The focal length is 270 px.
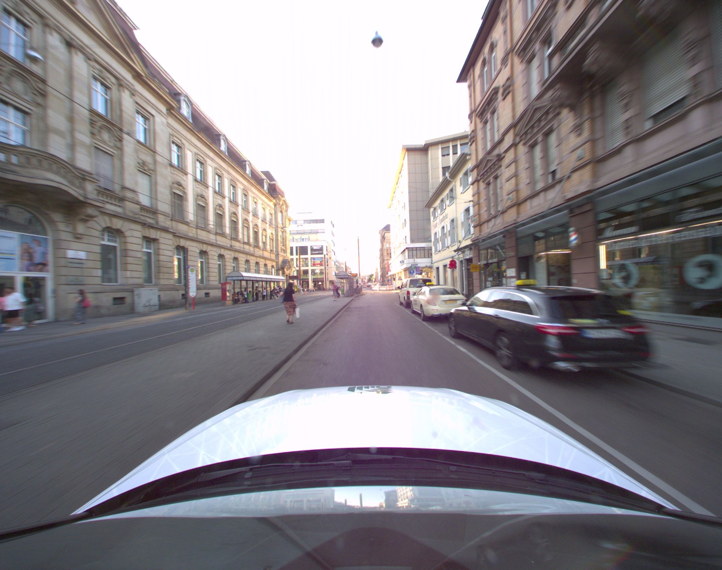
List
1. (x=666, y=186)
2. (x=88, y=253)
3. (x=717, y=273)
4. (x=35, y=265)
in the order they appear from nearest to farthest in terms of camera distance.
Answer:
(x=717, y=273), (x=666, y=186), (x=35, y=265), (x=88, y=253)

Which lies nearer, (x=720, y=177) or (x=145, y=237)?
(x=720, y=177)

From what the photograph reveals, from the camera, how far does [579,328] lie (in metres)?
3.97

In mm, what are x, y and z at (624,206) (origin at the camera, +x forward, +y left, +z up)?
(7590, -7254, 2125)

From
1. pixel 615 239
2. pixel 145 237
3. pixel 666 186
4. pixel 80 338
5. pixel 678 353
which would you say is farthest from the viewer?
pixel 145 237

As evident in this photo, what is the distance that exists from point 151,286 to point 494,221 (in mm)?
23992

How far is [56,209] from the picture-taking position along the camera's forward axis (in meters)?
13.8

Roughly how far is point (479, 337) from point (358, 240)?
5853cm

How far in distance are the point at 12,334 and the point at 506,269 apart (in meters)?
20.5

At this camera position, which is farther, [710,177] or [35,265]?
[35,265]

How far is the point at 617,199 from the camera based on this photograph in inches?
298

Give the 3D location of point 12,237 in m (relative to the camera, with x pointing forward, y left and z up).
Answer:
(12.45, 16.30, 2.07)

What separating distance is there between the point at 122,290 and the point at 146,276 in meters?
3.92

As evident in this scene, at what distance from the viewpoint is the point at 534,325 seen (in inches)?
163

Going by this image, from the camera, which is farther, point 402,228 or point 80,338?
point 402,228

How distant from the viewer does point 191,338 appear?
27.0 feet

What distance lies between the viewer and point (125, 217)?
17619 mm

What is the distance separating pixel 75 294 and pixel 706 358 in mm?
23464

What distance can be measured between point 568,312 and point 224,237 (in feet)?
113

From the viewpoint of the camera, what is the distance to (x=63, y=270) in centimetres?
1412

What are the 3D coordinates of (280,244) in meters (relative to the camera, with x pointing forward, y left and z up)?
(50.94, 16.05, 7.26)

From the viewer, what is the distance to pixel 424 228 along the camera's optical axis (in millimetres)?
45235

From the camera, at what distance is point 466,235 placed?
65.4 ft
